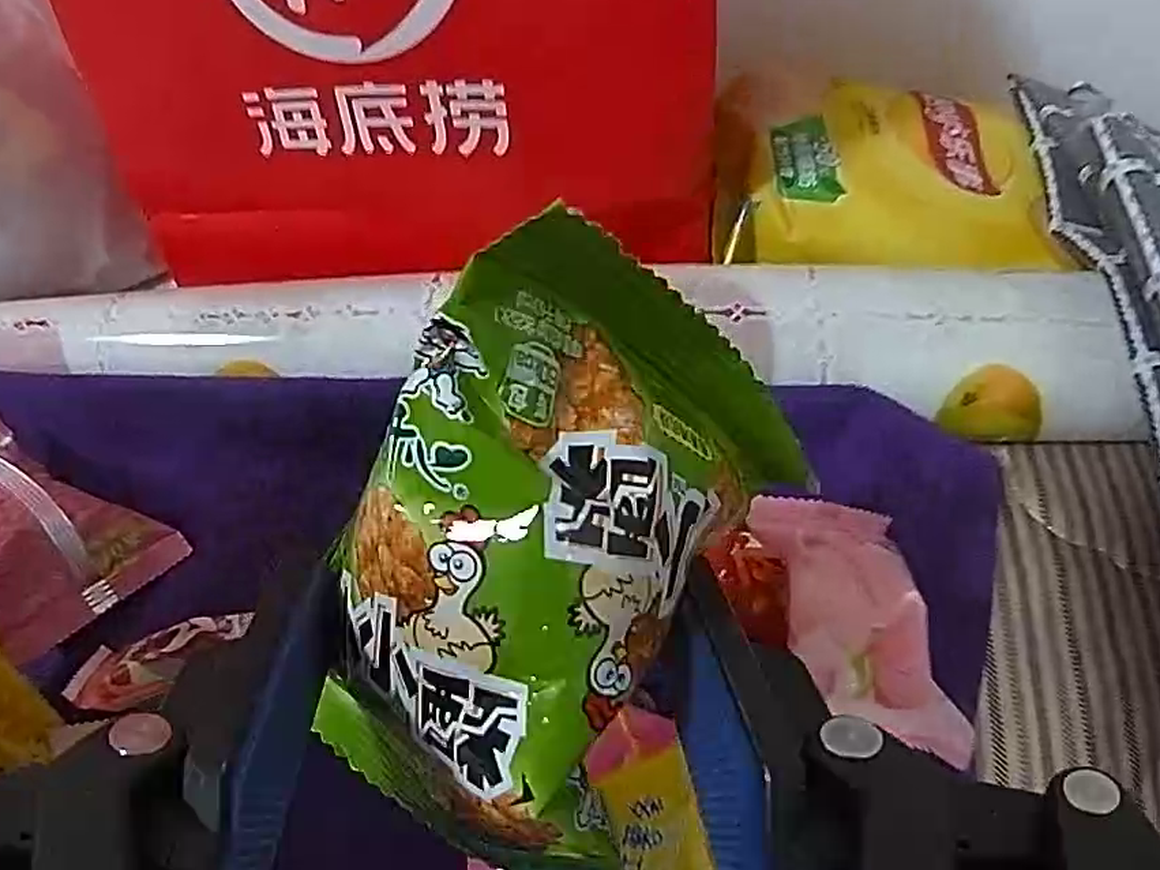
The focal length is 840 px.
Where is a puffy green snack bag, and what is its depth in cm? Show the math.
Position in the image: (573, 435)
Edges: (375, 465), (674, 605)
Apparent size = sqrt((674 - 375)**2 + (605 - 465)**2) = 330 px
True size ~ 3.9 cm
Depth = focal length * true size / apparent size = 840 * 3.9 / 330 = 9.9 cm
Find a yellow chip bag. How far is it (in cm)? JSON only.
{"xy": [830, 171], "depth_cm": 29.1}
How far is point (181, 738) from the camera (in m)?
0.073
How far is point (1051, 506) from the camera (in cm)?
23.6
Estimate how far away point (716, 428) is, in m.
0.105
